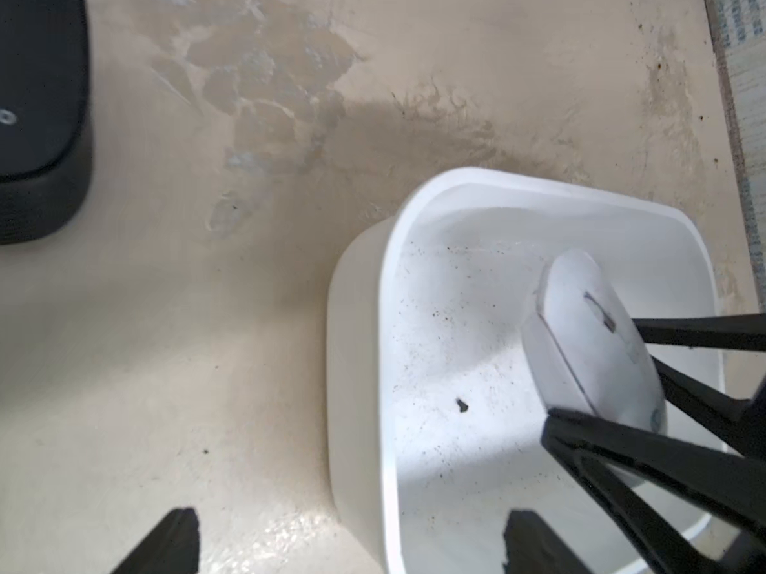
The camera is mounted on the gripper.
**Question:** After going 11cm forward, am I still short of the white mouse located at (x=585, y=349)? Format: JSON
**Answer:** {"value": false}

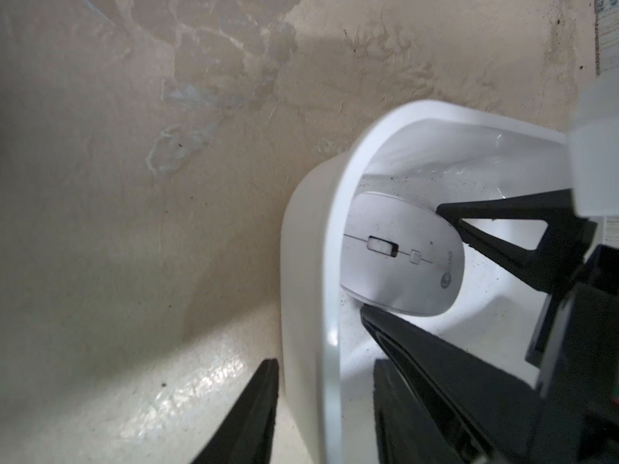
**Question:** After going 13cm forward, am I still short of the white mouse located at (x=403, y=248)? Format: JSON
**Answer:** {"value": false}

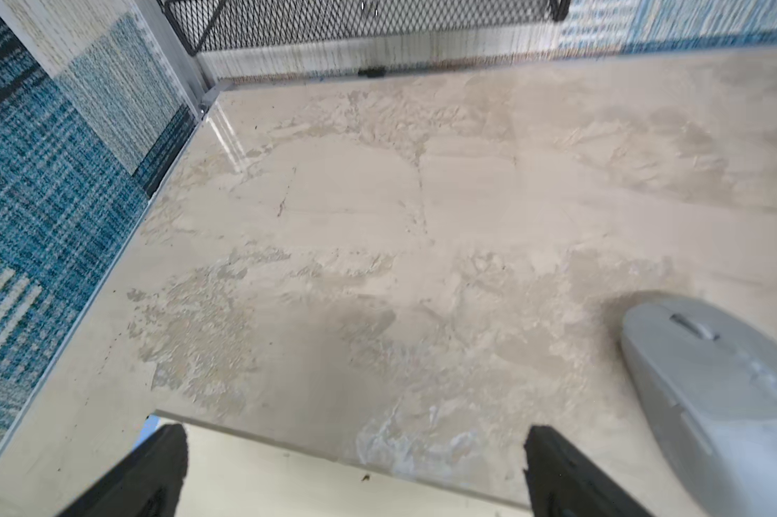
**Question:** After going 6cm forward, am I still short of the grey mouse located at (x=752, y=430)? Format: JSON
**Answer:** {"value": false}

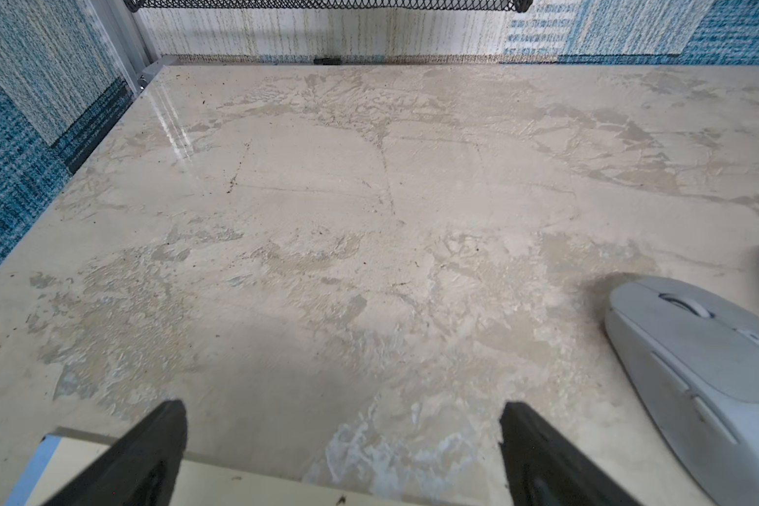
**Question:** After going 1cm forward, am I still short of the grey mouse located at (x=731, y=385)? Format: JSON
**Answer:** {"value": true}

